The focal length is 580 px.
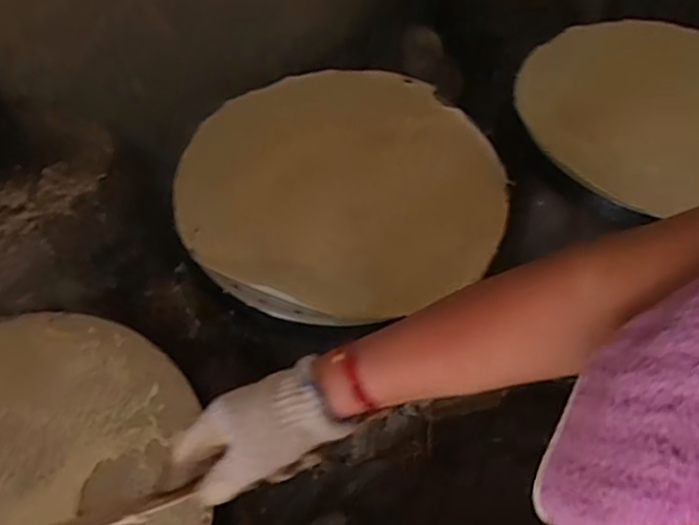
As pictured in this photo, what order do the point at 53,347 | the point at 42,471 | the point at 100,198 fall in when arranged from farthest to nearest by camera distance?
1. the point at 100,198
2. the point at 53,347
3. the point at 42,471

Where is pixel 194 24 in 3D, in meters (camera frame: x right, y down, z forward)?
(-0.342, -0.527, 1.290)

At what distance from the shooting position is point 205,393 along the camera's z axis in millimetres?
1111

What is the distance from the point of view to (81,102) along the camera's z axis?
1.116 m

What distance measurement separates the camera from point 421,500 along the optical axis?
1330mm

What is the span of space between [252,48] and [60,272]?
2.582 feet

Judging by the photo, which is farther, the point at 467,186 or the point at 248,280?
the point at 467,186

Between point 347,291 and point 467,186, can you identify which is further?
point 467,186

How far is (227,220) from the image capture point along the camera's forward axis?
2.123 feet

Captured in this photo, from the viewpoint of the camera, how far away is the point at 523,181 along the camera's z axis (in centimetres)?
81.8

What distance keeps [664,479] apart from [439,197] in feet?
1.576

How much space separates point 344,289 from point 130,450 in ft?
0.812

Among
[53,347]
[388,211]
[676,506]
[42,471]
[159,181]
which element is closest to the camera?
[676,506]

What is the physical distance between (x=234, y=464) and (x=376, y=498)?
98.9 cm

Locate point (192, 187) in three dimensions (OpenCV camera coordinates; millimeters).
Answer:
(-185, -89, 687)

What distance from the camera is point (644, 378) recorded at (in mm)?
256

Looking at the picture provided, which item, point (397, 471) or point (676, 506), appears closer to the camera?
point (676, 506)

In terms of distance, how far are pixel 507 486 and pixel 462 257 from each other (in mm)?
913

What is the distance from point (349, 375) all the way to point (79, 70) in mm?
928

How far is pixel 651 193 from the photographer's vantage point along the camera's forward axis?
733 mm

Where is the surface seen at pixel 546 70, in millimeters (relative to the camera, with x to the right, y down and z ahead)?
(292, -285, 865)

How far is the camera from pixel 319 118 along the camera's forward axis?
0.718 metres

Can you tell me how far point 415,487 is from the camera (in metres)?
1.333
